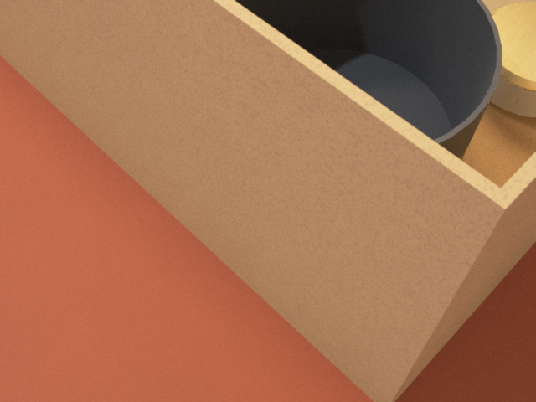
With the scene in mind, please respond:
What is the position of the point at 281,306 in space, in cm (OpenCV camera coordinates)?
(0.8, 6.0, 37.6)

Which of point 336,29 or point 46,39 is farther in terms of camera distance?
point 336,29

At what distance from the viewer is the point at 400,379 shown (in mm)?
310

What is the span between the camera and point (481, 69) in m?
0.39

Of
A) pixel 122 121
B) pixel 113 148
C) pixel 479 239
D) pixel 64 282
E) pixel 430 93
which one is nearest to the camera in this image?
pixel 479 239

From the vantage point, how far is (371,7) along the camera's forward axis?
1.486 ft

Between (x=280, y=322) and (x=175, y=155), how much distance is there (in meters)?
0.12

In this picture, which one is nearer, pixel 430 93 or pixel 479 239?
pixel 479 239

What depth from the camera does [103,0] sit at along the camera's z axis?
28.2 cm

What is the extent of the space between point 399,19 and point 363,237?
25.4cm

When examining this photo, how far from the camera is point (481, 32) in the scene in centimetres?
38.9

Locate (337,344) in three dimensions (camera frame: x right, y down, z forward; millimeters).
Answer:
(36, 76, 347)

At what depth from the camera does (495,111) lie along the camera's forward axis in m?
0.46

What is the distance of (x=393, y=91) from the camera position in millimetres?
469

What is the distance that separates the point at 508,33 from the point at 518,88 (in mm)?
44

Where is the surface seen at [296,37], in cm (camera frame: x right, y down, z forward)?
(2.0, -11.8, 47.5)

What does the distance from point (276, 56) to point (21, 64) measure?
0.32m

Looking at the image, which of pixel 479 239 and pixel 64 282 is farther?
pixel 64 282

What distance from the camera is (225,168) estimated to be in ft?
0.99

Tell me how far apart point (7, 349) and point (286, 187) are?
21.7cm

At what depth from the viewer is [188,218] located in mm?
402

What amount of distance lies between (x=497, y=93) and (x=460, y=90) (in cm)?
3.9

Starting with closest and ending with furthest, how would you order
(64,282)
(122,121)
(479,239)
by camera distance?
(479,239) → (122,121) → (64,282)
